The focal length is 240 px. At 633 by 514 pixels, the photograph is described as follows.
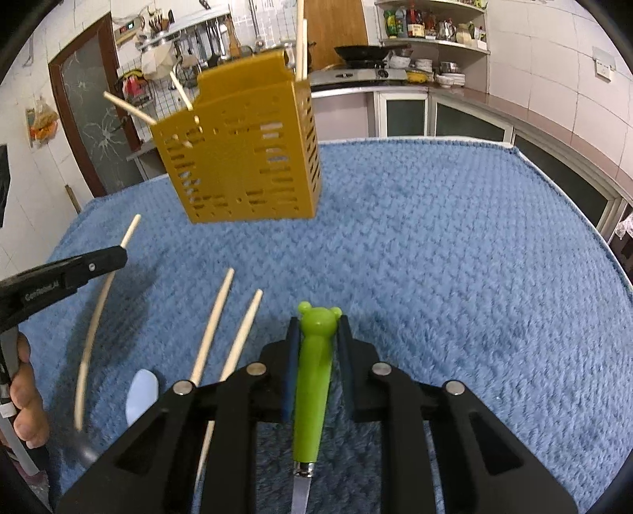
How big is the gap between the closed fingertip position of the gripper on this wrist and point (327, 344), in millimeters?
19

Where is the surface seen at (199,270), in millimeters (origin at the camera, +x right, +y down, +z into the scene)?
(-107, 10, 204)

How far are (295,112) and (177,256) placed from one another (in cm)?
17.9

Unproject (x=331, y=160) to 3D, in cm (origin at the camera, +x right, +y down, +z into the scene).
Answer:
(2.1, -14.0, 32.3)

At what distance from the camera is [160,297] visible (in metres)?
0.186

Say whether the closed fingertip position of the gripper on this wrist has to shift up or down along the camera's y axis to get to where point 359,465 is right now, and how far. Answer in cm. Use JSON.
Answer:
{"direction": "down", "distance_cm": 7.0}

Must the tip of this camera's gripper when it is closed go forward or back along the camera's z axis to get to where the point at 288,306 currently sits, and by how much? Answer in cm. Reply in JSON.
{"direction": "forward", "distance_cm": 3.8}

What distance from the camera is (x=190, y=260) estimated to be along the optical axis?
21.4 centimetres

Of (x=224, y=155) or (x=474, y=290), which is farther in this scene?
(x=224, y=155)

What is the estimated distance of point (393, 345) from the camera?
0.450 ft

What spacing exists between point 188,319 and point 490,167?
427mm

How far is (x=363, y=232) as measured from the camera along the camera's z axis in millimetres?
210

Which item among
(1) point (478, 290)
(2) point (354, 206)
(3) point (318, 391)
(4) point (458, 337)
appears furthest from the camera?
(2) point (354, 206)

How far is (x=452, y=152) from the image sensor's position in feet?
1.050

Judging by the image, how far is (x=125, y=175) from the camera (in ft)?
4.328

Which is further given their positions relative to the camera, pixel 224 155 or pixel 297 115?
pixel 224 155

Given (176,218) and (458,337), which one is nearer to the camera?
(458,337)

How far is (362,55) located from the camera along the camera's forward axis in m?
0.920

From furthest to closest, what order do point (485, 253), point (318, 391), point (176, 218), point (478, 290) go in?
point (176, 218)
point (485, 253)
point (478, 290)
point (318, 391)

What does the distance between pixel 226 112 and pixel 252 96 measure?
0.027 metres

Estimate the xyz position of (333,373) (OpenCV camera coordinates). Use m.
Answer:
(0.009, 0.066, 0.131)

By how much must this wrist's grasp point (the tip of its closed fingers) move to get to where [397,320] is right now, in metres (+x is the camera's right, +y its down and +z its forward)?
(0.051, 0.003, 0.020)

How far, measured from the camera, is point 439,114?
3.162 ft

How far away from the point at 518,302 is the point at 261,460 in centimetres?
20.4

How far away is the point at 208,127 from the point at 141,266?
0.167 meters

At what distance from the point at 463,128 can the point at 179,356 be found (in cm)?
124.7

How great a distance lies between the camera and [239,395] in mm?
61
